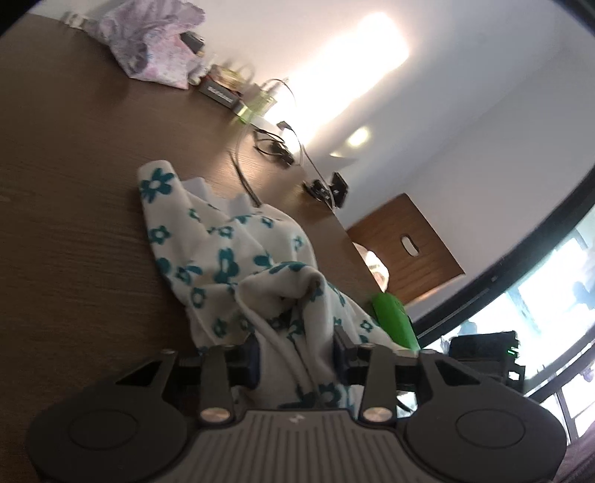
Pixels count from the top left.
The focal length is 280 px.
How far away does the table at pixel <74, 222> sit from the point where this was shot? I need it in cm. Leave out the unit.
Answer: 13.0
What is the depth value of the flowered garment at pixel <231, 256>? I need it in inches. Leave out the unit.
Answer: 6.7
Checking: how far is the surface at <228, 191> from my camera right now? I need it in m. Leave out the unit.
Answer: 0.312
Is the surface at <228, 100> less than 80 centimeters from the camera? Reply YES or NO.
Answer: YES.
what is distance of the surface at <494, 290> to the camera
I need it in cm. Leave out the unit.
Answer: 99.0
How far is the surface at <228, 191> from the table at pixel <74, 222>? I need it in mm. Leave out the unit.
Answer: 201
